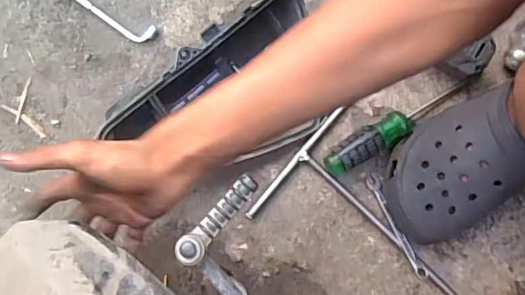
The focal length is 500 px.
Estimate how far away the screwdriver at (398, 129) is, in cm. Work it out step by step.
Edge pixels: (323, 159), (476, 77)
Actual size parallel to the image plane ≈ 20.1 cm
Size in the image = √((476 - 323)² + (159 - 77)²) = 174 px
Distance = focal length × actual size / size in the image = 500 × 20.1 / 174 = 57.8 cm
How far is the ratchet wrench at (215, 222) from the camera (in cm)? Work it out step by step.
Edge pixels: (256, 181), (179, 261)
Actual size parallel to the image plane ≈ 7.2 cm
Size in the image = √((256 - 179)² + (261 - 181)²) = 111 px
Distance = focal length × actual size / size in the image = 500 × 7.2 / 111 = 32.4 cm
